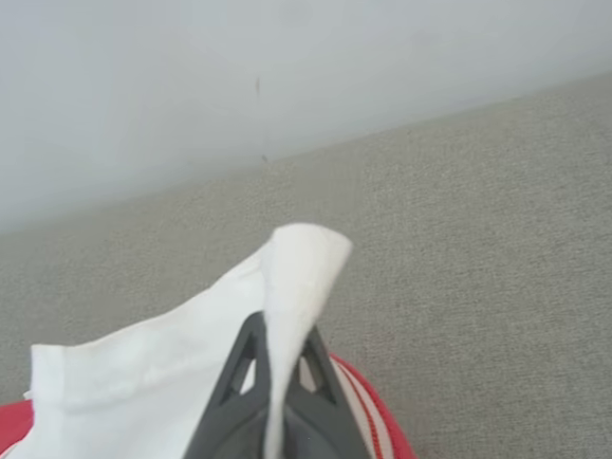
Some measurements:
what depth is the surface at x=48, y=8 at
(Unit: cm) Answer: 53.3 centimeters
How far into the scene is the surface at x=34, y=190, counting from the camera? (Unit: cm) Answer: 68.5 centimeters
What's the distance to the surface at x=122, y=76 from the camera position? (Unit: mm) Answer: 575 millimeters
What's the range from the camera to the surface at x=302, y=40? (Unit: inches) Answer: 21.2 inches
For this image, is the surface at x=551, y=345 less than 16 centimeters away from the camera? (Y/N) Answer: N
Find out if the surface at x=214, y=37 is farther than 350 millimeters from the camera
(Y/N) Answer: Y
